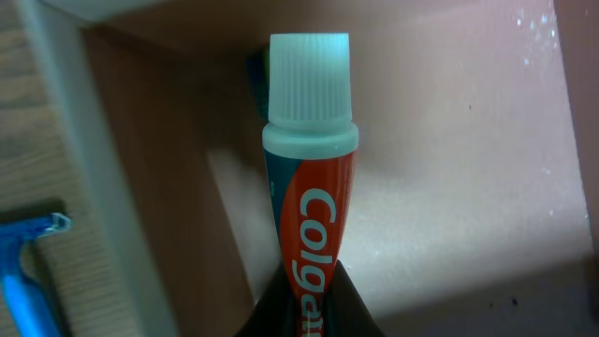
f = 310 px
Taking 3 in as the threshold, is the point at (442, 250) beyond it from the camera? Yep.
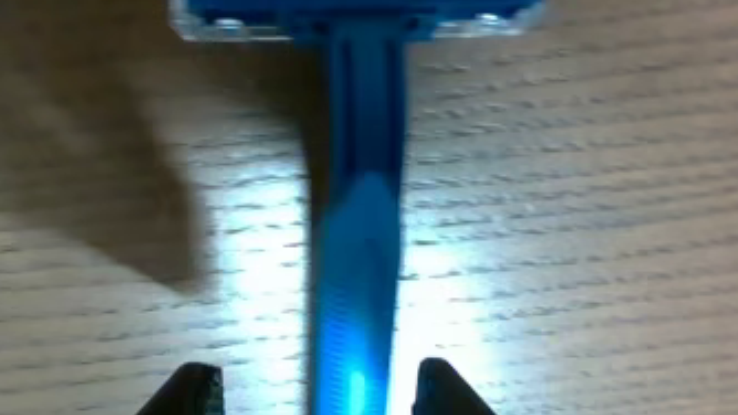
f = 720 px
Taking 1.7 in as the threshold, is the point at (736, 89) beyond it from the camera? Yep.
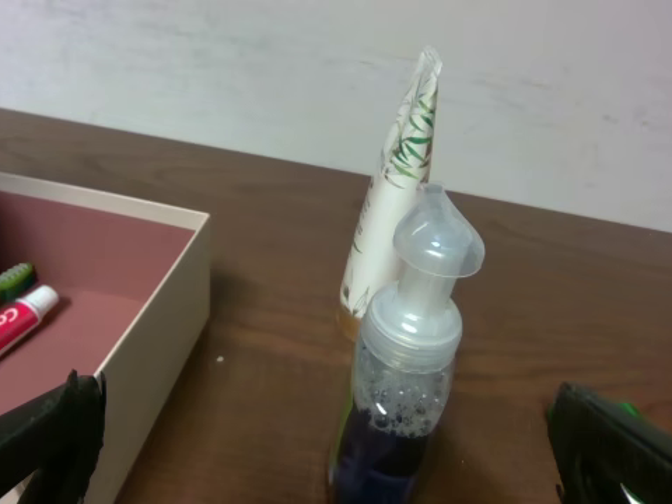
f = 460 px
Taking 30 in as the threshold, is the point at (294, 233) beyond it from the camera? Nope.
